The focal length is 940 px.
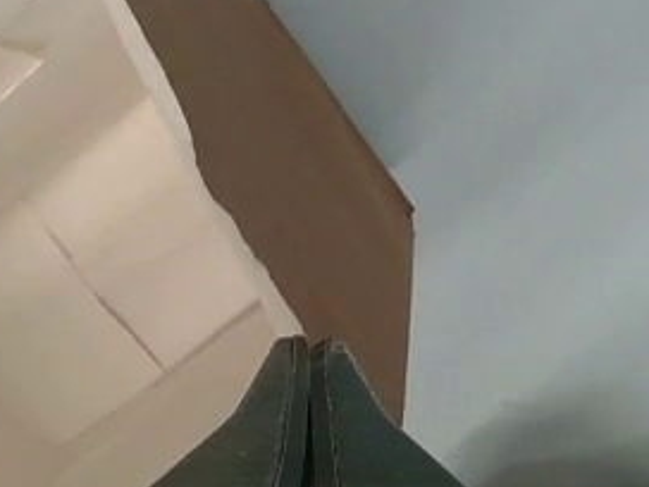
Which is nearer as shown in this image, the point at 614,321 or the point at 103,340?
the point at 103,340

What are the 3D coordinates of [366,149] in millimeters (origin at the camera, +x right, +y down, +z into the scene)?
(18, -43, 418)

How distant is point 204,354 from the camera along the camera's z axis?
0.432 meters

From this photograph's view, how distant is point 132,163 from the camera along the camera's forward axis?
1.340ft

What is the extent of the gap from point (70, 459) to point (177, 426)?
5.7 cm

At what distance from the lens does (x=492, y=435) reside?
1.561 ft

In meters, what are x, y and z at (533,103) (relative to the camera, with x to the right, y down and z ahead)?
(0.098, -0.067, 0.442)

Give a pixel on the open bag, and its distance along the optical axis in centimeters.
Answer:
[22,287], 41.8 centimeters

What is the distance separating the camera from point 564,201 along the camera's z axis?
1.490ft

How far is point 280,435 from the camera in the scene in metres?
0.100

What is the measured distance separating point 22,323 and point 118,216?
0.218 ft

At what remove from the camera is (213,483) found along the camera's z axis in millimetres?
87

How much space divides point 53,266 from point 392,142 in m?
0.164

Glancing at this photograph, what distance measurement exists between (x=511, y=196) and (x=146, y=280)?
17.6cm

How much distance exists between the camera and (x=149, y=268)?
422 mm

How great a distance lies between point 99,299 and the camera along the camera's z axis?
0.423 metres
